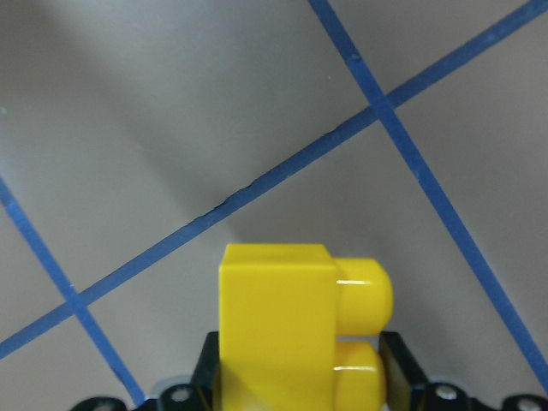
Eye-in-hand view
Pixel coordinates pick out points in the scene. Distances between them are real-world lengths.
**Question:** Kindly provide the distance between the point at (129, 130) and the point at (252, 226).
**Answer:** around 99 millimetres

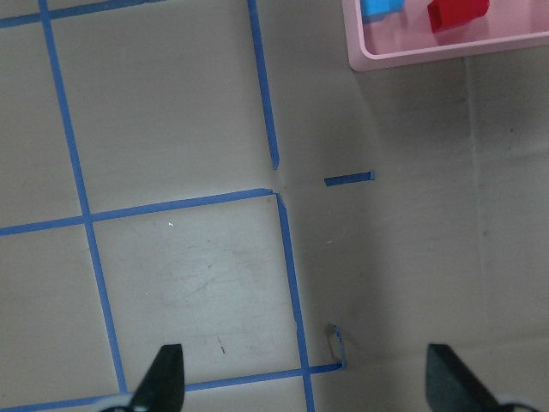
**Question:** Kindly provide the distance between the point at (458, 172) and the point at (33, 280).
**Answer:** around 546 millimetres

